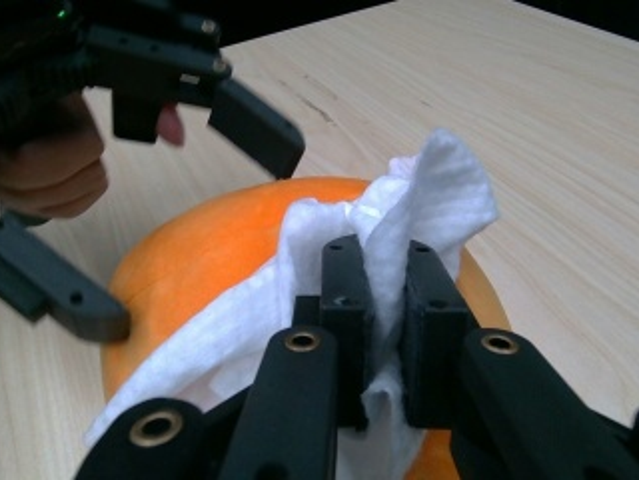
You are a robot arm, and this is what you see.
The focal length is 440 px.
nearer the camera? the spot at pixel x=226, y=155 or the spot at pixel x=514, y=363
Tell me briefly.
The spot at pixel x=514, y=363 is nearer the lens.
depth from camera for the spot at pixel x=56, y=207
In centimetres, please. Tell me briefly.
Maybe 19.0 centimeters.
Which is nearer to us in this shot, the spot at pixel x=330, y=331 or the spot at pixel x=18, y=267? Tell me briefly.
Going with the spot at pixel x=330, y=331.
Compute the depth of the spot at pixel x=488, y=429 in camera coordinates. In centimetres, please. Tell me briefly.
I'd estimate 6.2 centimeters.
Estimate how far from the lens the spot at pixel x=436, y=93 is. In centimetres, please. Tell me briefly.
Somewhere near 38.1 centimeters.
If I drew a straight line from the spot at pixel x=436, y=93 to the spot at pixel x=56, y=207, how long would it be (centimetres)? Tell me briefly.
It's about 31.2 centimeters.
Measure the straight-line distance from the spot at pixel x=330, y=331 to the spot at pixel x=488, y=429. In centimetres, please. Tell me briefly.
I get 2.8 centimeters.
